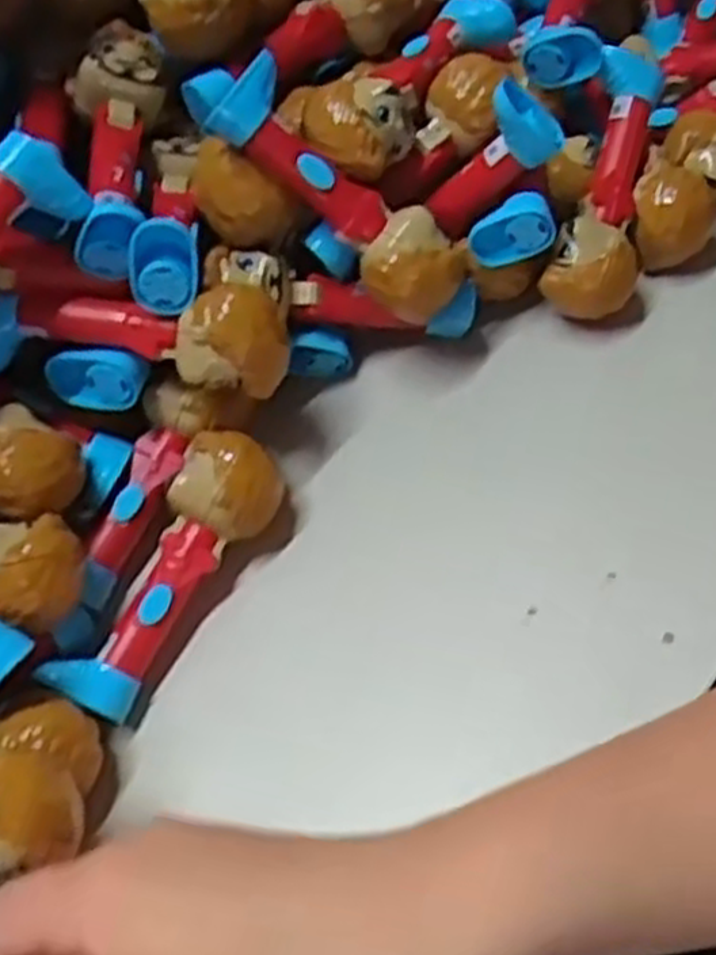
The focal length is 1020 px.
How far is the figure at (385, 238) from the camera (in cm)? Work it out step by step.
Endpoints: (217, 69), (450, 308)
True size ≈ 14.3 cm
Size in pixels = √((450 - 217)² + (308 - 69)²) = 334 px
Depth = focal length × true size / size in pixels = 1020 × 14.3 / 334 = 43.7 cm
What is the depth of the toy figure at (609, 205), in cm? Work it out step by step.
Endpoints: (650, 57), (575, 322)
True size ≈ 13.0 cm
Size in pixels = √((650 - 575)² + (322 - 57)²) = 275 px
Depth = focal length × true size / size in pixels = 1020 × 13.0 / 275 = 48.2 cm
